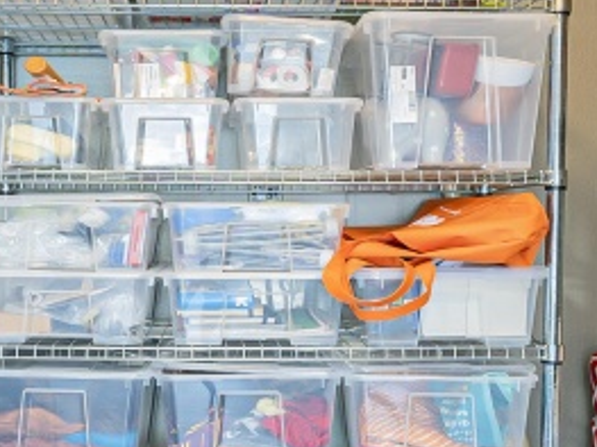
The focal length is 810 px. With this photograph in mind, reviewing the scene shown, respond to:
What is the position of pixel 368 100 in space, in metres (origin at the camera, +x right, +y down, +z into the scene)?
(0.12, -0.21, 1.41)

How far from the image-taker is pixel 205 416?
1.38 meters

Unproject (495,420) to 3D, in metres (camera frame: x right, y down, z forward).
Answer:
(0.33, 0.34, 1.41)

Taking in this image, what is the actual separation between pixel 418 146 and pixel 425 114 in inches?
2.2

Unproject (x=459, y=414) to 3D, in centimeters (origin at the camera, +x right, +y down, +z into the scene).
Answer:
(27, 33, 140)

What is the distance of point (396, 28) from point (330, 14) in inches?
7.2

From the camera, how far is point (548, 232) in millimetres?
1400

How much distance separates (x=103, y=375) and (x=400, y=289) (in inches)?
20.4

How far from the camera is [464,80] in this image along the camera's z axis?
1.36 m

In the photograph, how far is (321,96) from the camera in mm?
1382

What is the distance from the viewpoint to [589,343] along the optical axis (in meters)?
1.80

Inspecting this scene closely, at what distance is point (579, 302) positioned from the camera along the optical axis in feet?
5.88

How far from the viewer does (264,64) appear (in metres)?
1.37

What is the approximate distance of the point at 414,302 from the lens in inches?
51.1

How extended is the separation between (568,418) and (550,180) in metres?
0.66

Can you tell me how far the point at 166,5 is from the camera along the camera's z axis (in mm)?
1349

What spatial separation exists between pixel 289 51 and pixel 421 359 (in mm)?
582

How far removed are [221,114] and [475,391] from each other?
64 centimetres
